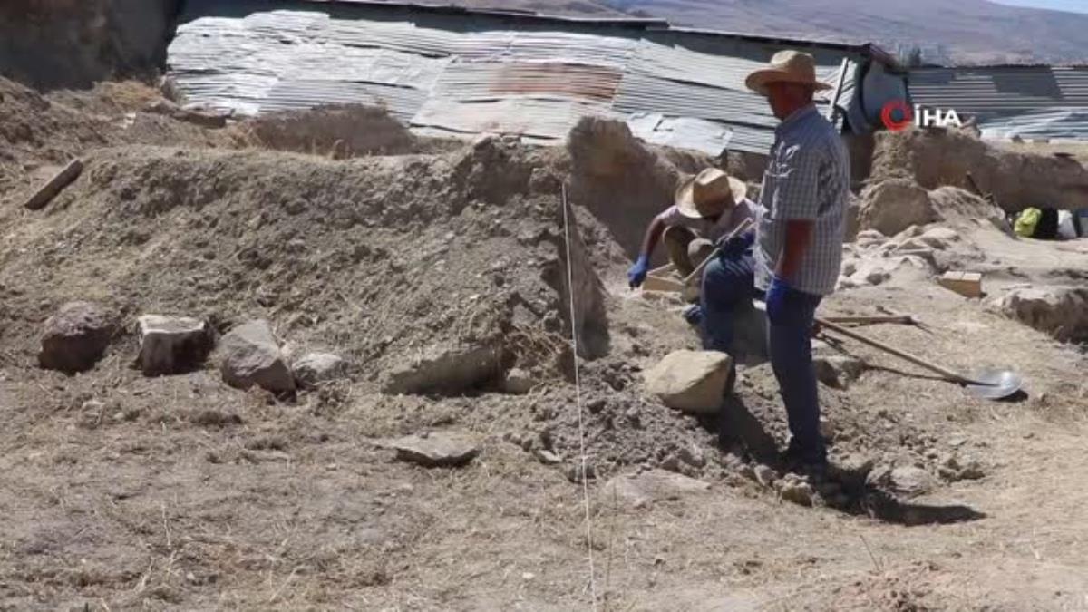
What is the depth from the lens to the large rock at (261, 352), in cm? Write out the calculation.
Edge pixels: (217, 363), (289, 364)
Real size across the view ≈ 29.0 cm
Size in pixels = sqrt((289 - 217)^2 + (364 - 363)^2) = 72 px
Focal length ≈ 1550 px
Depth = focal length * real size / size in pixels = 1550 * 29.0 / 72 = 624.3 cm
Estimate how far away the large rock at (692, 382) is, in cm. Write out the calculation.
Edge pixels: (643, 375), (731, 374)
Real size across the view ≈ 35.4 cm
Size in pixels = sqrt((731 - 643)^2 + (375 - 374)^2) = 88 px
Depth = focal length * real size / size in pixels = 1550 * 35.4 / 88 = 623.5 cm
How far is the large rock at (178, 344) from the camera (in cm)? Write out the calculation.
Edge pixels: (138, 342), (213, 342)
Real size across the view ≈ 31.1 cm
Size in pixels = 213 - 138 = 75 px
Depth = focal length * real size / size in pixels = 1550 * 31.1 / 75 = 642.7 cm
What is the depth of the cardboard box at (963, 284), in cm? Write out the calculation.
Edge pixels: (937, 281), (982, 284)
Real size across the view ≈ 29.8 cm
Size in pixels = sqrt((982 - 937)^2 + (284 - 281)^2) = 45 px
Depth = focal length * real size / size in pixels = 1550 * 29.8 / 45 = 1026.4 cm
